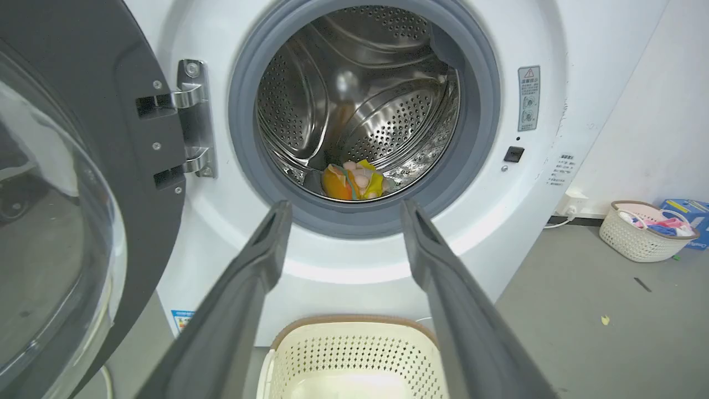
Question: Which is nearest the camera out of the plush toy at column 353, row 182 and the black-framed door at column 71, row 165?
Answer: the black-framed door

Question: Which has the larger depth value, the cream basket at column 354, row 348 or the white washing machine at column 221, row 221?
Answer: the cream basket

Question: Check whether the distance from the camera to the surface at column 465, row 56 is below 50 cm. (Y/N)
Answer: Y

